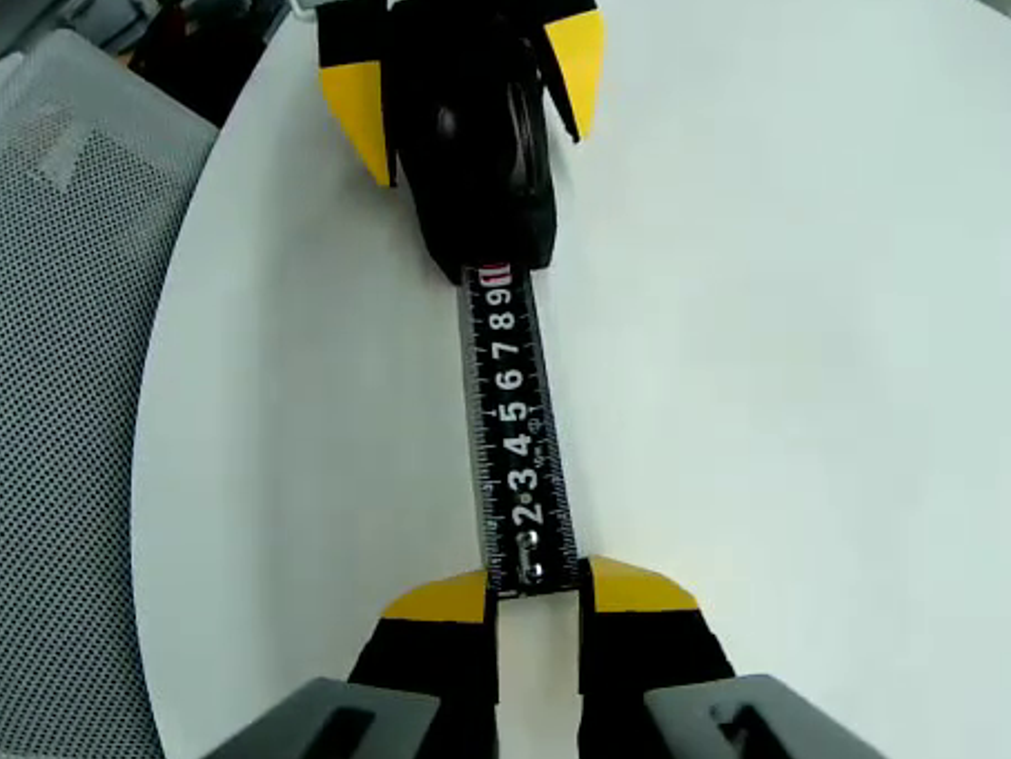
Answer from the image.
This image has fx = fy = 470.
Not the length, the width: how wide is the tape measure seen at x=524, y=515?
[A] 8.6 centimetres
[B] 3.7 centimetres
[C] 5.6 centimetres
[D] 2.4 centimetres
[D]
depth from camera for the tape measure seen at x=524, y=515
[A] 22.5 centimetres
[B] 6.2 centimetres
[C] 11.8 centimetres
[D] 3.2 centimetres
[C]
